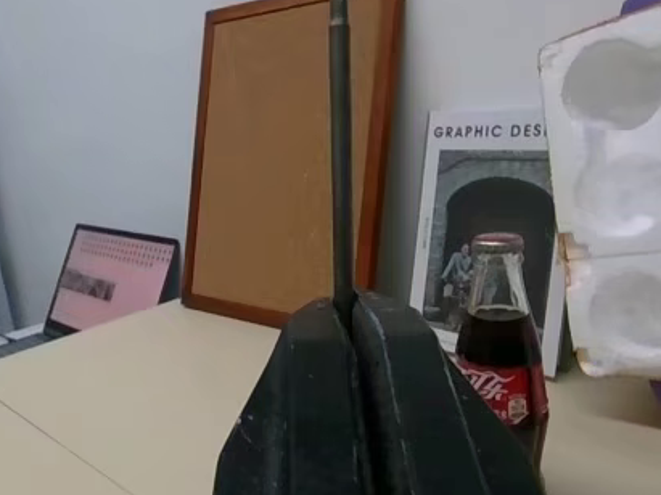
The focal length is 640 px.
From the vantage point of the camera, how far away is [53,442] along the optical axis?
1.632ft

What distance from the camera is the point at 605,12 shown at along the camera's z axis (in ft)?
1.833

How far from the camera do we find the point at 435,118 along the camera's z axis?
2.150ft

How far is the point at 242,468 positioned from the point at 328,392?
0.040ft

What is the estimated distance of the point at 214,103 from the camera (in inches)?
31.44

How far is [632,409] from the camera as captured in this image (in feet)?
1.684

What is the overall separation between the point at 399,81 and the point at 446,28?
2.88 inches

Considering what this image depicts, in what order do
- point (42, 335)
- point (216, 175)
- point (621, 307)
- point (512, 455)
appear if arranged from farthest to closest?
point (42, 335)
point (216, 175)
point (621, 307)
point (512, 455)

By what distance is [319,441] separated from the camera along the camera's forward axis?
6.2cm

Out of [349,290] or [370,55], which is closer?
[349,290]

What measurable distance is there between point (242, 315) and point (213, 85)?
0.966ft

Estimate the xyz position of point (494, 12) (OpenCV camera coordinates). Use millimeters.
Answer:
(156, -226, 622)

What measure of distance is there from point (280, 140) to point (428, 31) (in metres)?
0.200

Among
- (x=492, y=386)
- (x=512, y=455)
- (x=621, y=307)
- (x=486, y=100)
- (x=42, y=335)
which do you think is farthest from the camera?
(x=42, y=335)

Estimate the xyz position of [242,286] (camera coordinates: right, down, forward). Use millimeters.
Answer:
(-108, 48, 768)

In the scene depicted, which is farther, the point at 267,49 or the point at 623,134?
the point at 267,49

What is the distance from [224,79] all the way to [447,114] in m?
0.299

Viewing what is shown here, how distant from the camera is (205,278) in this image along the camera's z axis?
0.803 metres

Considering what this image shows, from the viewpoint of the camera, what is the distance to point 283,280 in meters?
0.733

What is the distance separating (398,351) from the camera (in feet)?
0.244

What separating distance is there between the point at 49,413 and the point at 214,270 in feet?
0.958

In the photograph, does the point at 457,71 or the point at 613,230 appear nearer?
the point at 613,230

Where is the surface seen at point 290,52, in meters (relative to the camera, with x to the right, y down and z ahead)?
(-0.047, -0.225, 0.731)
